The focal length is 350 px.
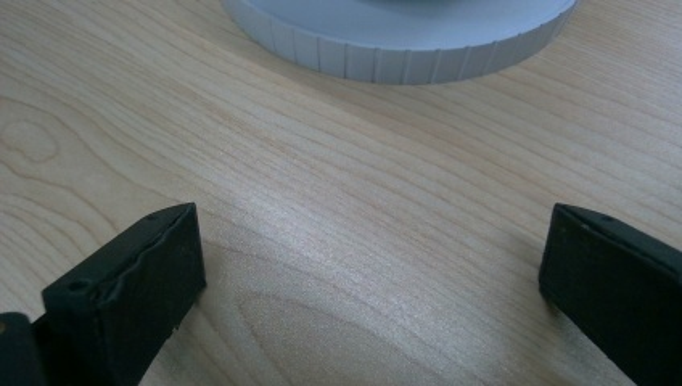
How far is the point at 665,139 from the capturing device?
0.377ft

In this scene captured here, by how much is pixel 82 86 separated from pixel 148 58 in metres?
0.025

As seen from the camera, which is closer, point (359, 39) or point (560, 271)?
point (560, 271)

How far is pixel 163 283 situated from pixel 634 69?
16.9cm

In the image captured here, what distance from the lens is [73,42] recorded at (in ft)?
0.453

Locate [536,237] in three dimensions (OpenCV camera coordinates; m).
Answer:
(0.057, 0.012, 0.100)

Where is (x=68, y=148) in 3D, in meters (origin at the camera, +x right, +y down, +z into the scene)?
(-0.090, -0.015, 0.115)

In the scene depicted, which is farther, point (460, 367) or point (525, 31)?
point (525, 31)

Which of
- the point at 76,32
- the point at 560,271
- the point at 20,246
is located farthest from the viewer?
the point at 76,32

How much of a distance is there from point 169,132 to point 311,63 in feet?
0.182

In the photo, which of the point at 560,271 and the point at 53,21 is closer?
the point at 560,271

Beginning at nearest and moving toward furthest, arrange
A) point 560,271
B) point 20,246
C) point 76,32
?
point 560,271, point 20,246, point 76,32

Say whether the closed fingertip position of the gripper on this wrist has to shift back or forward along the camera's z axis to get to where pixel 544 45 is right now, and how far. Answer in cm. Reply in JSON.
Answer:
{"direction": "forward", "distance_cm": 2.0}

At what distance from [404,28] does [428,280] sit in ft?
0.279

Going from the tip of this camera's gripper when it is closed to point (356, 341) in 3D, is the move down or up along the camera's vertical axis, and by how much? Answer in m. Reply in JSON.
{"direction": "down", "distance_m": 0.029}

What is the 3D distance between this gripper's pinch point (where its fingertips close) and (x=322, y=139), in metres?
0.030

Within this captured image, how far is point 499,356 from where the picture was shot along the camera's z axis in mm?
86

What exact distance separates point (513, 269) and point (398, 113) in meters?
0.061

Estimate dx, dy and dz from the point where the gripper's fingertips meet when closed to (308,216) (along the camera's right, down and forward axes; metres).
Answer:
(-0.018, -0.002, -0.009)

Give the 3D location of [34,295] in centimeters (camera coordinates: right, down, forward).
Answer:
(-8.3, 2.7, 9.4)

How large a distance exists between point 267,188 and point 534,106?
0.096 meters

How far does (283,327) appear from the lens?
0.090m

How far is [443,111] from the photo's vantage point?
121 millimetres

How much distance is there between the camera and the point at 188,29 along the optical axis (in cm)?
14.1

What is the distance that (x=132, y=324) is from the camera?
60mm

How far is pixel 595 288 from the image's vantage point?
70 mm

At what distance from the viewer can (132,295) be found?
6.0cm
